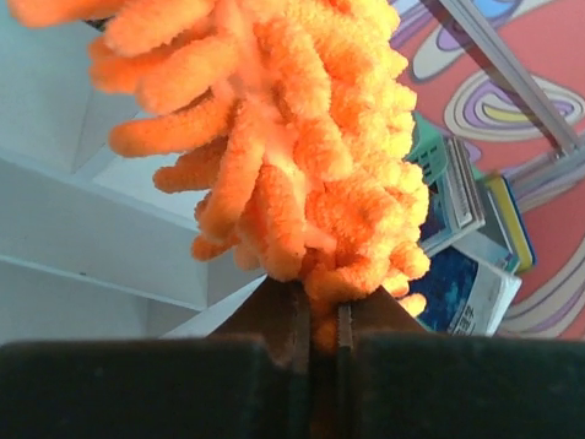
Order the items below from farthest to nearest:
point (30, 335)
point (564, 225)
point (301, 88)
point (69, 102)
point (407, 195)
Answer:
point (564, 225)
point (30, 335)
point (69, 102)
point (407, 195)
point (301, 88)

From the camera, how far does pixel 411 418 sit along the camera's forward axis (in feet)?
0.103

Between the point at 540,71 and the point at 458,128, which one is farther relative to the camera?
the point at 458,128

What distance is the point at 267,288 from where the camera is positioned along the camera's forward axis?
105 millimetres

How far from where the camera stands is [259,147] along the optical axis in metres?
0.100

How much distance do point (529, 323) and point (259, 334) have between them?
0.828m

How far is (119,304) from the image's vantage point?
0.578 meters

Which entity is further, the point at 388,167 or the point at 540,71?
the point at 540,71

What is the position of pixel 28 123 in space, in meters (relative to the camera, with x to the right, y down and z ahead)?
(-0.167, -0.061, 0.315)

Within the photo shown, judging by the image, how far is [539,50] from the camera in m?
0.706

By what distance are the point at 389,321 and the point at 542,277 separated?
0.831 m

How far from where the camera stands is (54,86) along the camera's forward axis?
1.118 ft

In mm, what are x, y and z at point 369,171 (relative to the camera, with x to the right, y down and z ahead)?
(18, -11, 108)

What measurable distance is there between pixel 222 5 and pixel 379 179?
5.0 centimetres

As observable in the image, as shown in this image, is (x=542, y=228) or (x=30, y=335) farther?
(x=542, y=228)

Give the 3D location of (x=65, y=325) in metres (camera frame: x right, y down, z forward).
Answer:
(-0.236, 0.110, 0.527)

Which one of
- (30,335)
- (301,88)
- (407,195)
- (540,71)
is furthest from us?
(540,71)

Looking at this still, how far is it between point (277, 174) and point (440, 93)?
757 millimetres

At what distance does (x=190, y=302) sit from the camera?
19.55 inches

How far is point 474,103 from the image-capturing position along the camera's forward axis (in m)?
0.795

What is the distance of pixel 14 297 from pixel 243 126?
495 mm

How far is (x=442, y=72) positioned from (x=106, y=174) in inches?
23.36

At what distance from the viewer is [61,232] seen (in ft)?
1.428
